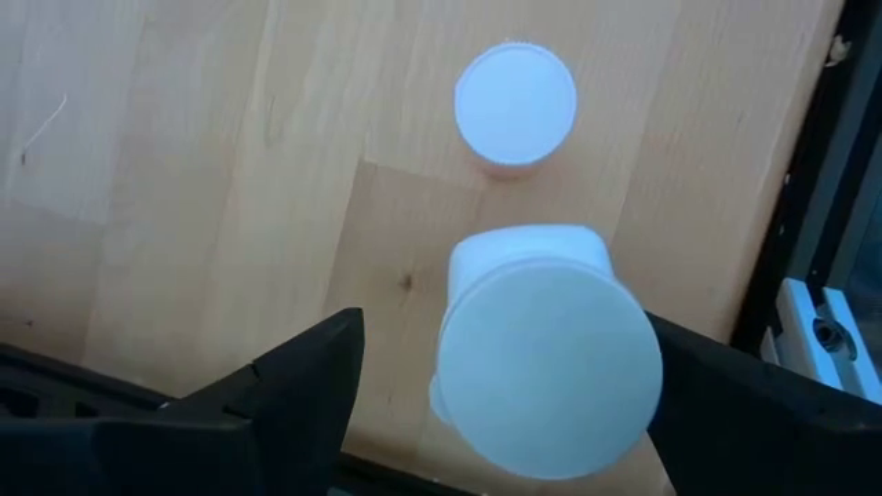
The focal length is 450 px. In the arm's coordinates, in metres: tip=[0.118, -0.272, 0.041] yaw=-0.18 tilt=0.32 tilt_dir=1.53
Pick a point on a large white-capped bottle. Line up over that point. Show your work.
Large white-capped bottle: pixel (543, 365)
Going straight down, the gripper lands at: (486, 330)
Error right in the picture ≈ 0.008 m
Error up in the picture ≈ 0.001 m
Picture right, in the arm's axes = (cos(yaw), sin(yaw)) = (cos(-0.18), sin(-0.18)) = (0.984, -0.179)
Picture up, in the arm's axes = (-sin(yaw), cos(yaw)) = (0.179, 0.984)
Move = error right × picture right + error up × picture up = 0.008 × (0.984, -0.179) + 0.001 × (0.179, 0.984) = (0.008, 0.000) m
Goal = tip + move = (0.118, -0.272) + (0.008, 0.000) = (0.126, -0.272) m
Distance to move = √(0.008² + 0.000²) = 0.008 m
Lined up already (within 0.02 m)? 0.008 < 0.02, so yes
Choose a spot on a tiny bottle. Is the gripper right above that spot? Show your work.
Tiny bottle: pixel (514, 102)
Going straight down, the gripper lands at: (486, 330)
Error right in the picture ≈ 0.005 m
Error up in the picture ≈ 0.052 m
Picture right, in the arm's axes = (cos(yaw), sin(yaw)) = (cos(-0.18), sin(-0.18)) = (0.984, -0.179)
Picture up, in the arm's axes = (-sin(yaw), cos(yaw)) = (0.179, 0.984)
Move = error right × picture right + error up × picture up = 0.005 × (0.984, -0.179) + 0.052 × (0.179, 0.984) = (0.014, 0.050) m
Goal = tip + move = (0.118, -0.272) + (0.014, 0.050) = (0.132, -0.222) m
Distance to move = √(0.014² + 0.050²) = 0.052 m
Lined up (within 0.02 m)? 0.052 ≥ 0.02, so no
